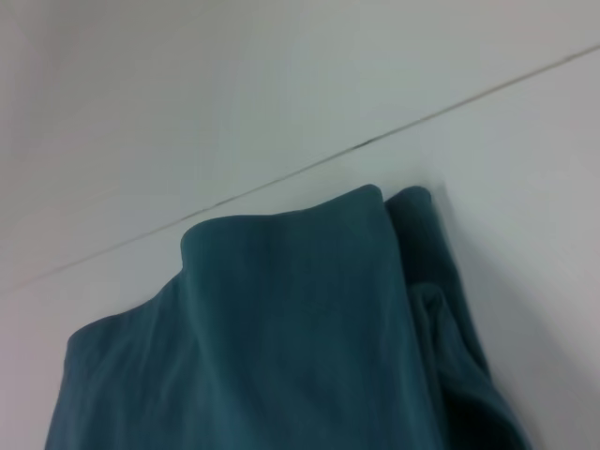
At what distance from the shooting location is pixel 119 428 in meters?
0.279

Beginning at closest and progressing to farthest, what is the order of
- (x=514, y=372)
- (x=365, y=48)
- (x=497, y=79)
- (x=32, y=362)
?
(x=514, y=372), (x=497, y=79), (x=365, y=48), (x=32, y=362)

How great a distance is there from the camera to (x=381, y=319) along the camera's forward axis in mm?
234

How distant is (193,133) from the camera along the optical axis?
44.3 cm

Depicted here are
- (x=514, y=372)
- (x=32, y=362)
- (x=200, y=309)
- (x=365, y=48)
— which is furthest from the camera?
(x=32, y=362)

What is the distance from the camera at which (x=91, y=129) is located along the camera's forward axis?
544 mm

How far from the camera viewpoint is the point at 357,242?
0.860 ft

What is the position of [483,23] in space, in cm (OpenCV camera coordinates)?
(10.0, -11.4, 32.2)

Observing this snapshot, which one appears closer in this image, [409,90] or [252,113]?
[409,90]

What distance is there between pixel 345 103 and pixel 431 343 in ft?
0.597

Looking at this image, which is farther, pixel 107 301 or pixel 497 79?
pixel 107 301

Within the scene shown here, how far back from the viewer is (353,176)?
12.94 inches

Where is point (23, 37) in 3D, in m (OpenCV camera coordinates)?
(-0.381, -0.256, 0.775)

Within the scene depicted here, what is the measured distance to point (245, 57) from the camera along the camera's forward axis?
44.6 centimetres

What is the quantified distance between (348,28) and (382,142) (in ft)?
0.351

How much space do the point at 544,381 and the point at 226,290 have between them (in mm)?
141

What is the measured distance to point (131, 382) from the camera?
0.955 ft

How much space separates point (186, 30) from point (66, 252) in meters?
0.224

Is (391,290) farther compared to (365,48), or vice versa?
(365,48)

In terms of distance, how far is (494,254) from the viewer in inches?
10.25

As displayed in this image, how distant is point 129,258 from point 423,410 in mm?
275

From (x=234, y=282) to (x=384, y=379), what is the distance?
3.42 inches

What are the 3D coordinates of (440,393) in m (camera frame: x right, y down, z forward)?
(0.052, 0.064, 0.221)
